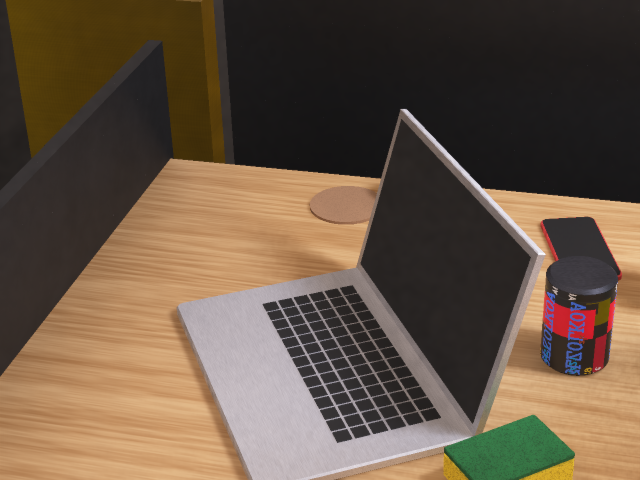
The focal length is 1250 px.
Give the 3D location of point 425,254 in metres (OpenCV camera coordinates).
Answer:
(0.114, 0.016, 1.353)

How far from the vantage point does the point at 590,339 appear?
131.0 centimetres

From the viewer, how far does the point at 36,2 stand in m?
2.456

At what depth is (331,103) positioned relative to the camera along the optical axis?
6.770ft

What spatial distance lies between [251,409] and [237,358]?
0.091m

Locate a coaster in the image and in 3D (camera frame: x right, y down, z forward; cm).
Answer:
(343,205), at (3.1, -4.6, 166.4)

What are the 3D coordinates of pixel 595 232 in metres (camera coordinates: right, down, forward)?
(0.347, -0.009, 1.578)

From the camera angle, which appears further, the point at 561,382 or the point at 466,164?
the point at 466,164

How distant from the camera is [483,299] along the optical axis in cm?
123.6

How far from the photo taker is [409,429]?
49.26 inches

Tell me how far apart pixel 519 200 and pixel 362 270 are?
289 mm

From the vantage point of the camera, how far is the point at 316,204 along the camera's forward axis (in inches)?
65.70

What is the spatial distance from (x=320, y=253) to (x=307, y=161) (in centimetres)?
58.3

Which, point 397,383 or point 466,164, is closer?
point 397,383

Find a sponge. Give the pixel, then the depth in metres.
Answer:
(511, 454), 1.180 metres

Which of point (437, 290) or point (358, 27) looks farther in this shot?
point (358, 27)

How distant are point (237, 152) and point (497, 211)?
995mm

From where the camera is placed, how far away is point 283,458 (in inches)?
47.99

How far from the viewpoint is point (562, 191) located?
2.038 metres
